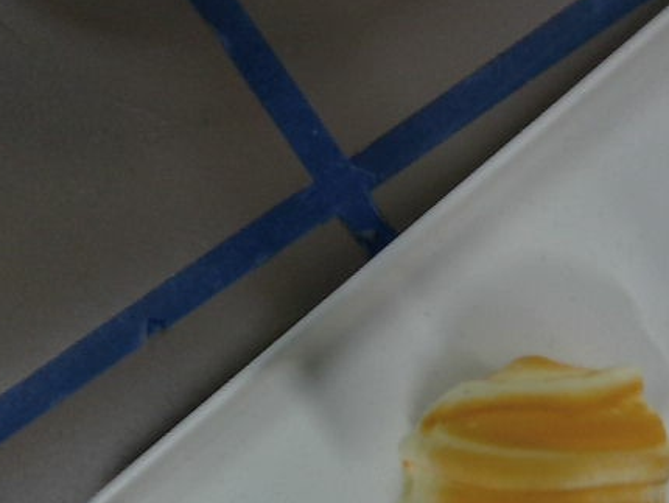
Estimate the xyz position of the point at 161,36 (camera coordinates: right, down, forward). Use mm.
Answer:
(-42, -53, 186)

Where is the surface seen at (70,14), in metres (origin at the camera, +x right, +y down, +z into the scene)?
(-0.064, -0.058, 0.187)

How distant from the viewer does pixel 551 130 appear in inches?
6.86

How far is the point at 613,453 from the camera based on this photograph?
0.481 feet

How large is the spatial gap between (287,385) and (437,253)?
51mm

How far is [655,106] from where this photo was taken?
0.589 feet

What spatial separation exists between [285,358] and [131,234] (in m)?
0.05

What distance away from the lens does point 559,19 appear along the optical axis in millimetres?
182

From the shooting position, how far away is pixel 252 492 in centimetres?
18.4

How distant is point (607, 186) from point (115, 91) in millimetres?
125

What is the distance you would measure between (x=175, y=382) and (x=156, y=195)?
4.7 cm

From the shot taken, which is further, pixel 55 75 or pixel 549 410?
pixel 55 75

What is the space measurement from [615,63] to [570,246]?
4.6 centimetres

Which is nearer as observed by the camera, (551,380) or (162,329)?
(551,380)

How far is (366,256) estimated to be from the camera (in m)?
0.18

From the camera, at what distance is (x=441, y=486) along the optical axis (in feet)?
0.50

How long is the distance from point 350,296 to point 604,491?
0.07 m

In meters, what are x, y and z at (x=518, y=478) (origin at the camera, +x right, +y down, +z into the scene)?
(0.038, 0.047, 0.144)

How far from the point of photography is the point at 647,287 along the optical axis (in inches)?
7.11

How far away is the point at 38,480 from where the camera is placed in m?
0.19
